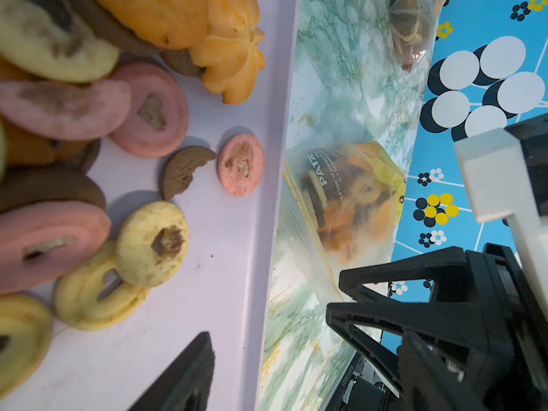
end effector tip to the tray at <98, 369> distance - 8.1 cm
